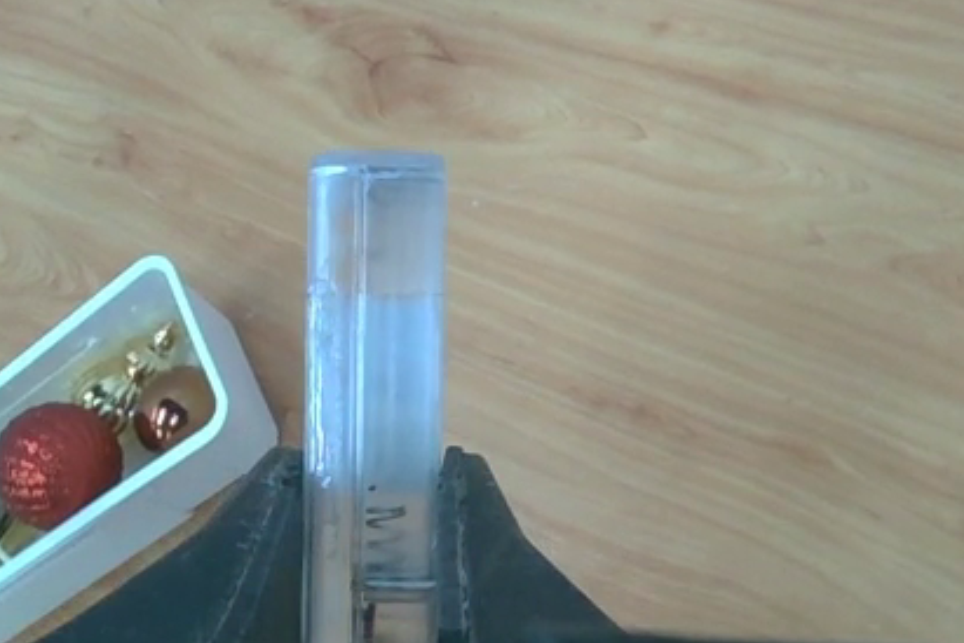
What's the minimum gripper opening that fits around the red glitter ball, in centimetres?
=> 5 cm
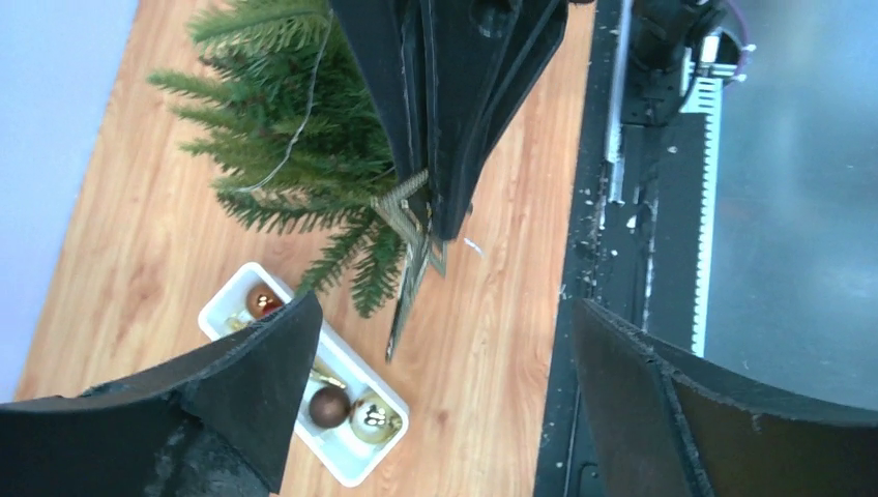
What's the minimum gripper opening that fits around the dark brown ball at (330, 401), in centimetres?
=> 4 cm
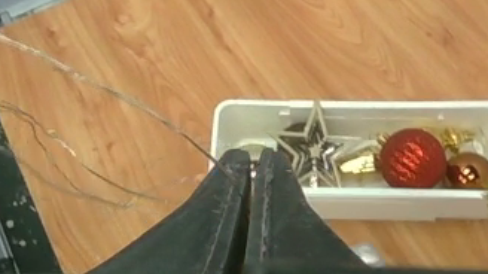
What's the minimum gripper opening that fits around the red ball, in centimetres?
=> 6 cm
